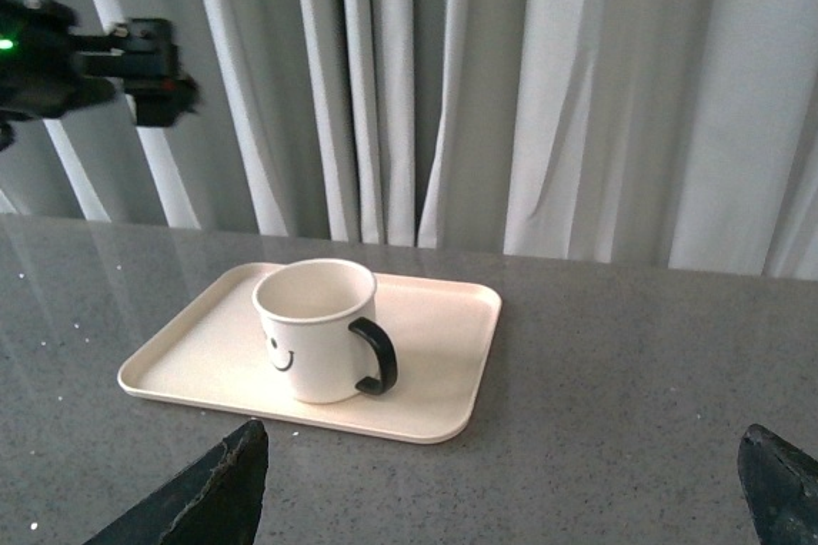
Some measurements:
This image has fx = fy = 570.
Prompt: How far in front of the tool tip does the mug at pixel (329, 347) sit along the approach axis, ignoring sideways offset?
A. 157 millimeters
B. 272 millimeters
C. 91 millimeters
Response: B

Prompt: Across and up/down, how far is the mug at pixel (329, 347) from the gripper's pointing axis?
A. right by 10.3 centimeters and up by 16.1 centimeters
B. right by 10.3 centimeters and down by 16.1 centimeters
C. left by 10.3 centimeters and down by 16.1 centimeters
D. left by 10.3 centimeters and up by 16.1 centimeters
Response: C

